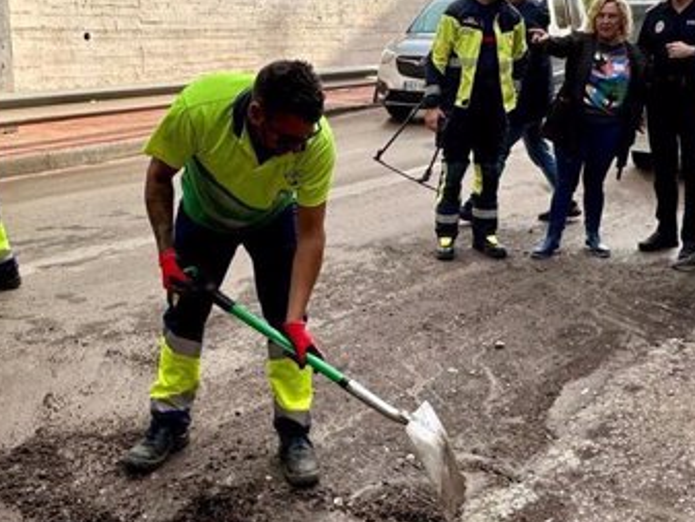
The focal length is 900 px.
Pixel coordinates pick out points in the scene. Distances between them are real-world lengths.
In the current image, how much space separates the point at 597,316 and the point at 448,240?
1371mm

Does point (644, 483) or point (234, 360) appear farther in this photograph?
point (234, 360)

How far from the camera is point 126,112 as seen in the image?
45.3 ft

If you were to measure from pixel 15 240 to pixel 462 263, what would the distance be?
333 cm

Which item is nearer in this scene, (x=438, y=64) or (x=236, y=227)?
(x=236, y=227)

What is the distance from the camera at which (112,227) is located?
7104 mm

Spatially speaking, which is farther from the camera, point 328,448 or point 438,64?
point 438,64

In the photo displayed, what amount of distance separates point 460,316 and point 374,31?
1660 centimetres

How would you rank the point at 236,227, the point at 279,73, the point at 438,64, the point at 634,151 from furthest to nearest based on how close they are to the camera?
1. the point at 634,151
2. the point at 438,64
3. the point at 236,227
4. the point at 279,73

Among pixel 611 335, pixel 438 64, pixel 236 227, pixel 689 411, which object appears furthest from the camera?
pixel 438 64

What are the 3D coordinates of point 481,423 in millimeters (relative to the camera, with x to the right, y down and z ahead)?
(556, 676, 3772)

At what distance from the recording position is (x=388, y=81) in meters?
13.6

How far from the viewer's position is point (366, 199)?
8.21m

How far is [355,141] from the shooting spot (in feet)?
39.5

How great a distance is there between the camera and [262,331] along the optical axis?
3.13m

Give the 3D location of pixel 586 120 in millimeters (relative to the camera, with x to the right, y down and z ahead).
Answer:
(1632, -959, 6193)

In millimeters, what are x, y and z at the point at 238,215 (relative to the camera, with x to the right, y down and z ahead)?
(-391, -163, 3222)

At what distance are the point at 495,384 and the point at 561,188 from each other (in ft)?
8.45

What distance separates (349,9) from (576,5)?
6.74 meters

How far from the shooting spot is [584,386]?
4.17 m

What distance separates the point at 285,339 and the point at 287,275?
34 centimetres

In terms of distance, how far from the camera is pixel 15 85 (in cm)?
1317

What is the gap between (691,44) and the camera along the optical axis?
6.09 metres
